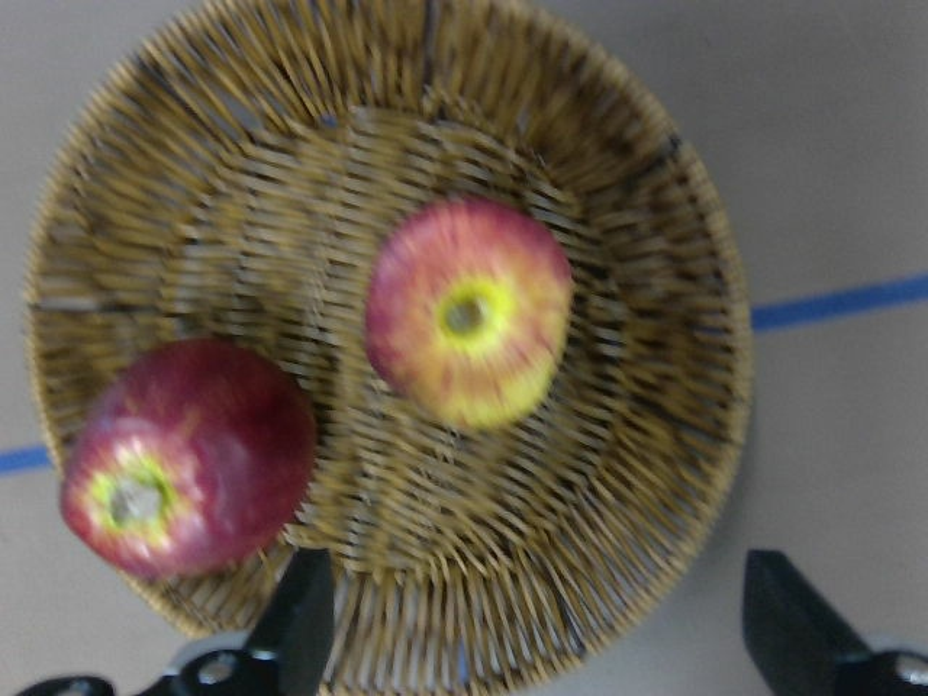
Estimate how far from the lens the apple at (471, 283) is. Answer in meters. 0.196
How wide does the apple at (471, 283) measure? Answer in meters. 0.063
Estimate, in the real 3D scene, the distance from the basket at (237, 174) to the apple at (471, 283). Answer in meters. 0.112
